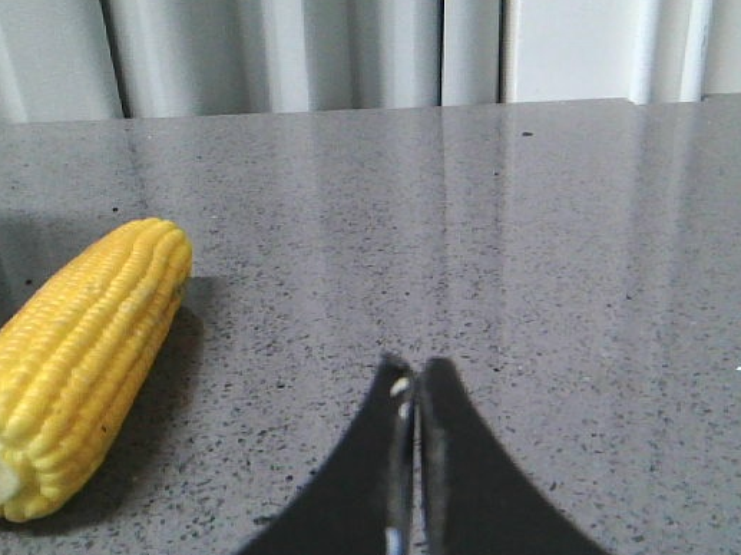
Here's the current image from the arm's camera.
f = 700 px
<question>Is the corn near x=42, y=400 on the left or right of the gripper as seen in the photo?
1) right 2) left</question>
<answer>2)</answer>
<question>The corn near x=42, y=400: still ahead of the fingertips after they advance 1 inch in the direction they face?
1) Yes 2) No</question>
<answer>1)</answer>
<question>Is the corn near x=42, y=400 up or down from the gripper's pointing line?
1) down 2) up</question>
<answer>1)</answer>
